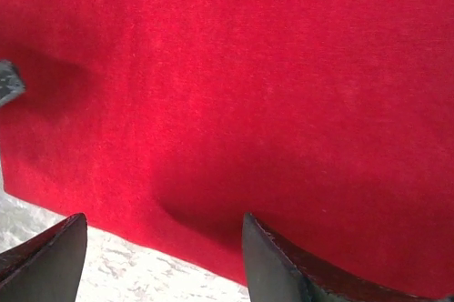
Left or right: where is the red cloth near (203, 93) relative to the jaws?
Right!
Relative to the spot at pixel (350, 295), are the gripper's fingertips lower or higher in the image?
In the image, the gripper's fingertips appear higher than the spot at pixel (350, 295).
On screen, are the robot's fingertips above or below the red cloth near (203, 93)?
The robot's fingertips appear below the red cloth near (203, 93) in the photo.
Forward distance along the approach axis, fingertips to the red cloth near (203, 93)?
52 millimetres or so.
